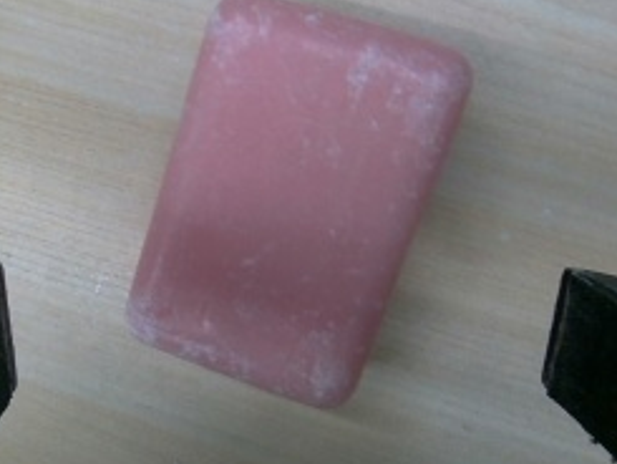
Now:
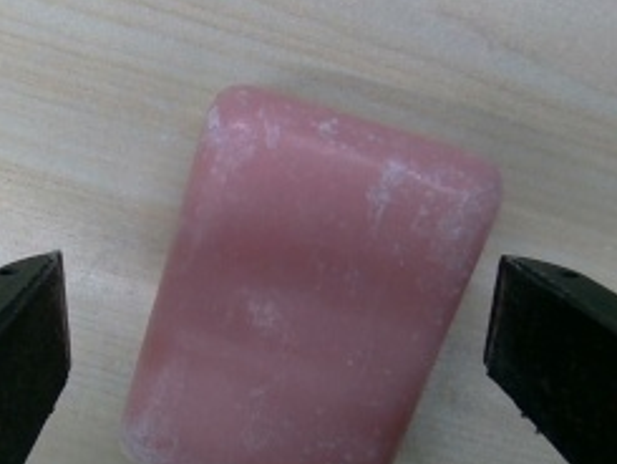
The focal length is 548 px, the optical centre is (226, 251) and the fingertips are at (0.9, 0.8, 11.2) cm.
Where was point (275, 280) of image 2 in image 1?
[265, 156]
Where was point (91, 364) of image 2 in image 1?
[106, 272]
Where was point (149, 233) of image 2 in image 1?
[160, 146]
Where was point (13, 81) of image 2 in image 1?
[45, 11]
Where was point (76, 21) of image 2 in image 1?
out of view
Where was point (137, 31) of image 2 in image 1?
out of view
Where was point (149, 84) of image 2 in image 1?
[164, 11]
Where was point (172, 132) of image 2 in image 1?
[183, 54]
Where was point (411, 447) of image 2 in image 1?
[401, 353]
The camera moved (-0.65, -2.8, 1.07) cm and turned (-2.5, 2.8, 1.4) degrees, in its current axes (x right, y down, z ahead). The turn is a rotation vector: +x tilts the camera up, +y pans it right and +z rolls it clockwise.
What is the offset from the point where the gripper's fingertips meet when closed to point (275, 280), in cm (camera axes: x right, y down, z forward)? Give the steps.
Same point in image 1: (265, 156)
Lens distortion: small
Corrected for the turn = (265, 156) rotated by (2.5, -2.8, -1.4) degrees = (236, 131)
Disparity in y = 131 − 280 = -149 px
Pixels from centre = 131 − 251 = -120 px
Depth = (focal length × move down − pixels from centre × move ahead) ÷ disparity = (548 × (-2.8) − (-120) × 1.07) ÷ (-149) = (-1534.4 − (-128.4)) ÷ (-149) = -1406 ÷ (-149) = 9.4 cm
Right of the camera = (x − centre x) × depth ÷ focal length = (275 − 226) × 9.4 ÷ 548 = 0.8 cm
Down from the camera = (y − centre y) × depth ÷ focal length = (280 − 251) × 9.4 ÷ 548 = 0.5 cm
Offset = (right, down, depth) − fingertips = (0.8, 0.5, 9.4) − (0.9, 0.8, 11.2) = (-0.1, -0.3, -1.8) cm
If I closed now, would that point be between the fingertips? yes
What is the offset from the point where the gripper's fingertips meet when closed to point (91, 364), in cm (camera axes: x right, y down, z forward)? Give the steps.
Same point in image 1: (106, 272)
Lens distortion: small
Corrected for the turn = (106, 272) rotated by (2.5, -2.8, -1.4) degrees = (78, 251)
Disparity in y = 251 − 364 = -113 px
Pixels from centre = 251 − 251 = 0 px
Depth = (focal length × move down − pixels from centre × move ahead) ÷ disparity = (548 × (-2.8) − 0 × 1.07) ÷ (-113) = (-1534.4 − 0) ÷ (-113) = -1534.4 ÷ (-113) = 13.6 cm
Right of the camera = (x − centre x) × depth ÷ focal length = (91 − 226) × 13.6 ÷ 548 = -3.4 cm
Down from the camera = (y − centre y) × depth ÷ focal length = (364 − 251) × 13.6 ÷ 548 = 2.8 cm
Offset = (right, down, depth) − fingertips = (-3.4, 2.8, 13.6) − (0.9, 0.8, 11.2) = (-4.3, 2.0, 2.4) cm
If I closed now, would that point be between the fingertips? no
